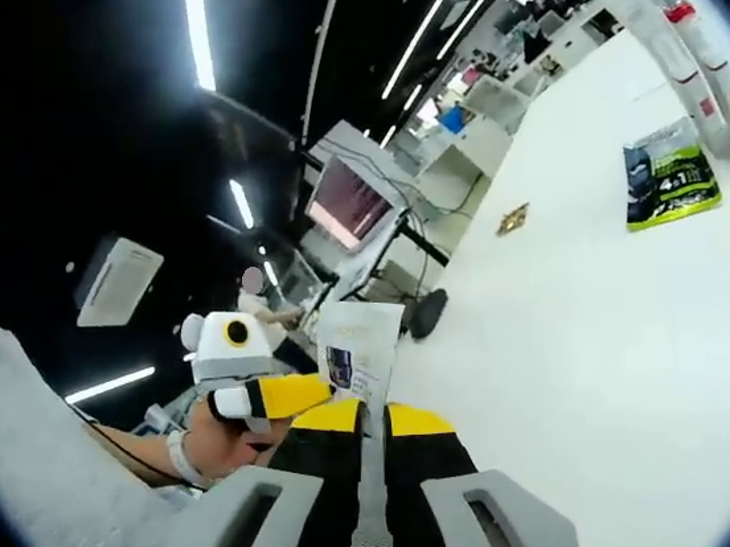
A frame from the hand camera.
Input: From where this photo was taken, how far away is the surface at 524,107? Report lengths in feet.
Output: I'd estimate 4.5 feet.
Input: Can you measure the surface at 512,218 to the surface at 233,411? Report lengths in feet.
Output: 1.6 feet
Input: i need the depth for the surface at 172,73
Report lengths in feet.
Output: Somewhere near 4.2 feet.
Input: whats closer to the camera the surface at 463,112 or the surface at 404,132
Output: The surface at 463,112, by the look of it.
